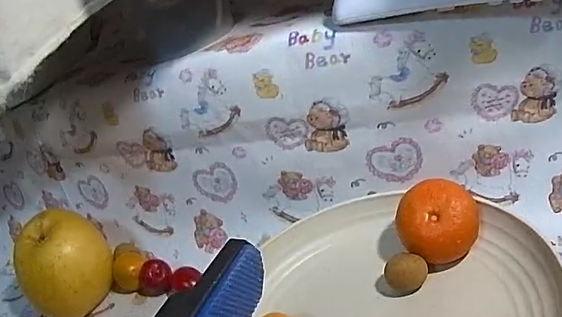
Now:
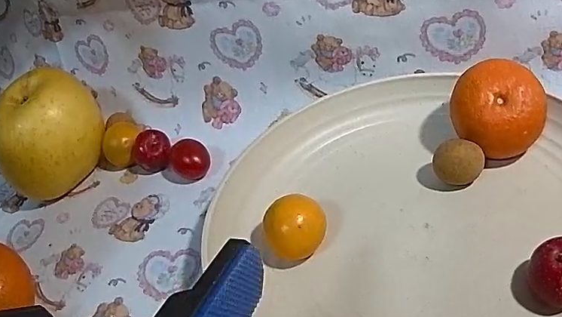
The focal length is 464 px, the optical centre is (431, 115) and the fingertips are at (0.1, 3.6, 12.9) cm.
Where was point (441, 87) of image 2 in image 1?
[392, 205]
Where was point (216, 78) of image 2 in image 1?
[203, 211]
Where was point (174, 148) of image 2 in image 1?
[175, 274]
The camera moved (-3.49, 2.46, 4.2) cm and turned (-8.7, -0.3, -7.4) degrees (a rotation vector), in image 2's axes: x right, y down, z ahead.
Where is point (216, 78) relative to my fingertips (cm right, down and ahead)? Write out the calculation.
Same point in image 1: (203, 211)
Lens distortion: too large to triangulate
Depth by eye ≈ 27.7 cm
Right of the camera ≈ -13.9 cm
Down from the camera ≈ -2.4 cm
Offset = (right, down, depth) - fingertips = (-13.9, -2.4, 27.7) - (0.1, 3.6, 12.9) = (-14.0, -6.0, 14.8) cm
Would the fingertips close on that exact spot? no
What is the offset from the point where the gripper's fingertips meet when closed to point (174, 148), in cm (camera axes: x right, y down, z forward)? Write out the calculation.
Same point in image 1: (175, 274)
Lens distortion: too large to triangulate
Depth by eye ≈ 24.1 cm
Right of the camera ≈ -15.0 cm
Down from the camera ≈ 1.9 cm
Offset = (right, down, depth) - fingertips = (-15.0, 1.9, 24.1) - (0.1, 3.6, 12.9) = (-15.1, -1.7, 11.2) cm
Would the fingertips close on that exact spot? no
